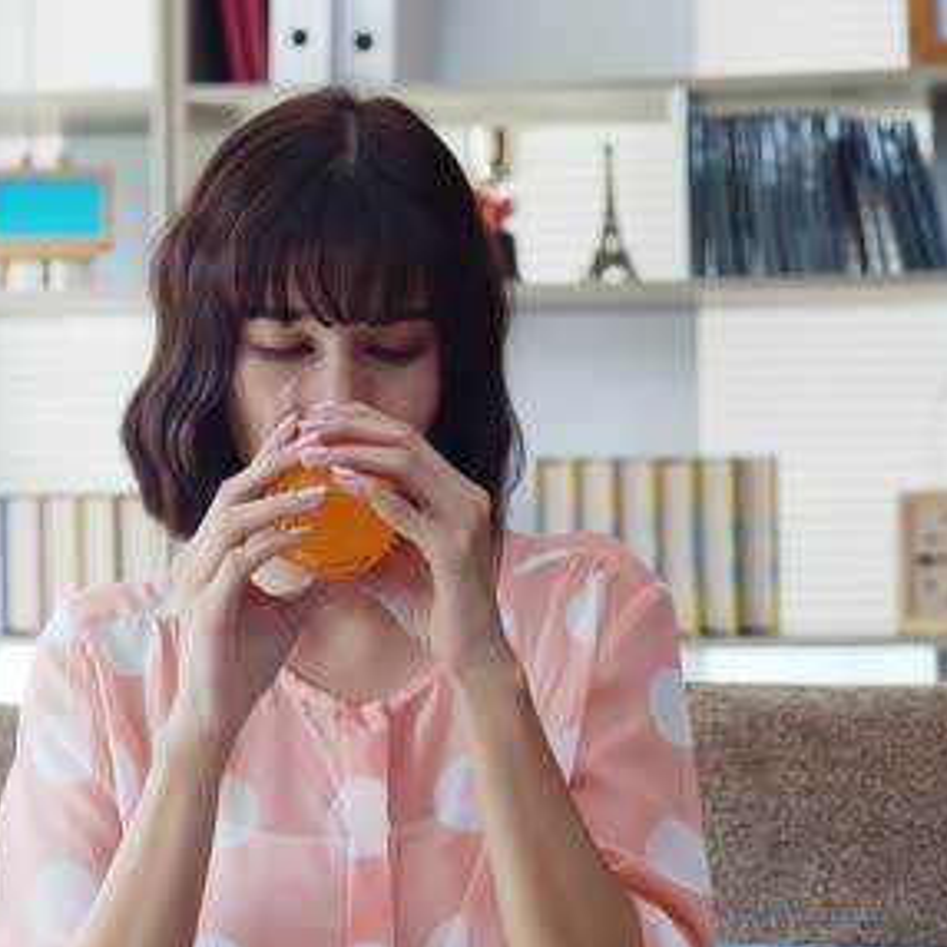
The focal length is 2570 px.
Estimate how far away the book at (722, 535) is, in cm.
346.5
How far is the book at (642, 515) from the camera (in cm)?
347.7
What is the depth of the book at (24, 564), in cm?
360.2
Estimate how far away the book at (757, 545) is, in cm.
346.1
